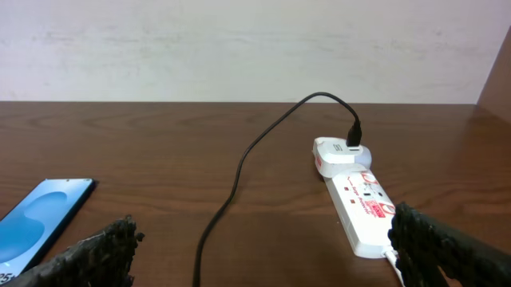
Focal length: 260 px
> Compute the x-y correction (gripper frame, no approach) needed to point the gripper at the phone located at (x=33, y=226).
25.0 cm to the left, 13.5 cm down
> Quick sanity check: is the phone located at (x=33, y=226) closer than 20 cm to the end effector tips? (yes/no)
no
